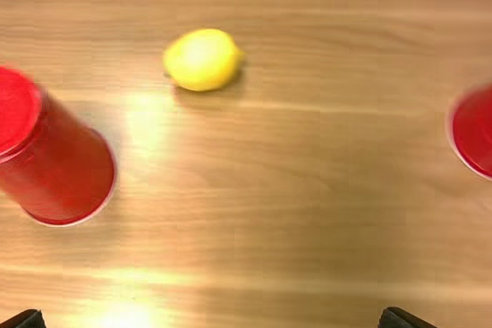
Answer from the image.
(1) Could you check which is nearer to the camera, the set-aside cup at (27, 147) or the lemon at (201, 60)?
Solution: the set-aside cup
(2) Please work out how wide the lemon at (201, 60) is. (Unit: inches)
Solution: 2.5 inches
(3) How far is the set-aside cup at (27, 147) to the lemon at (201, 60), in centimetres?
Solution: 16.1 centimetres
